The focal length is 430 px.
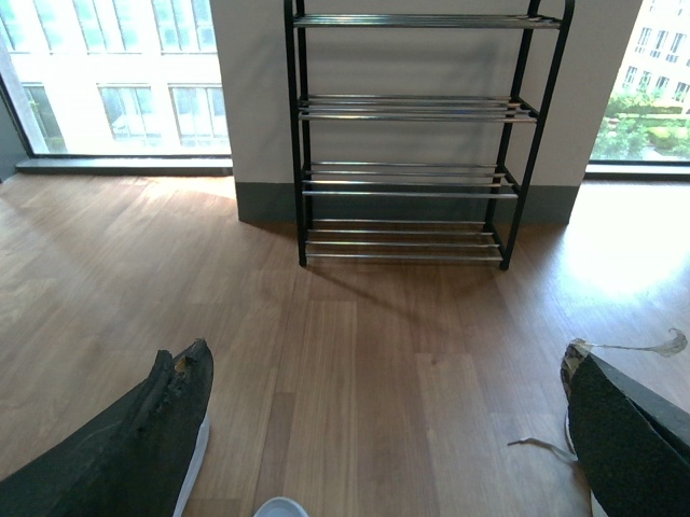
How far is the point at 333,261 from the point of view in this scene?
102.4 centimetres

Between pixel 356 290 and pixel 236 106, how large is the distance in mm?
518

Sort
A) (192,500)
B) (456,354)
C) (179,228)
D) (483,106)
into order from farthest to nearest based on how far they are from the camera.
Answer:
(179,228)
(483,106)
(456,354)
(192,500)

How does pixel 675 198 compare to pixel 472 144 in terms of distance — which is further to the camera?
pixel 675 198

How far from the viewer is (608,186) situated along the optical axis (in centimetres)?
138.7

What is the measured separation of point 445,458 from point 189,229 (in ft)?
2.84

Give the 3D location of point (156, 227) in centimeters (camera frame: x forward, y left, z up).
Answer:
(117.1, 51.2, 10.0)

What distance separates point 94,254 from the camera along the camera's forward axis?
1.06 meters

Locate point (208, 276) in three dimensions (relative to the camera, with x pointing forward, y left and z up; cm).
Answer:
(97.4, 30.8, -2.7)

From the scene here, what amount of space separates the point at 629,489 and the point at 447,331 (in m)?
0.77

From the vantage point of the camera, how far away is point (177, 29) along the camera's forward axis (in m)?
1.38

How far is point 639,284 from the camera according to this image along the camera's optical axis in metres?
0.94

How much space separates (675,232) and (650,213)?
0.352ft

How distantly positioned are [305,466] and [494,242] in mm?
716

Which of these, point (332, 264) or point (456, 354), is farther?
point (332, 264)

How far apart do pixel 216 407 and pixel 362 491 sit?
0.865 feet

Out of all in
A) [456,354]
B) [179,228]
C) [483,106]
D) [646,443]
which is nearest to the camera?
[646,443]

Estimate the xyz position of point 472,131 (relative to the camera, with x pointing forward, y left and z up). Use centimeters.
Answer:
(104.1, -31.1, 32.2)

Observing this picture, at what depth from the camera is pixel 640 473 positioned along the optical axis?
0.07 metres

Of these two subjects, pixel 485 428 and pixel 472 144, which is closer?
pixel 485 428

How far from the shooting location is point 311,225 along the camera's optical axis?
114.4 centimetres

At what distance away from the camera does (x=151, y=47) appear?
1408 millimetres

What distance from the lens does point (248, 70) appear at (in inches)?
37.75
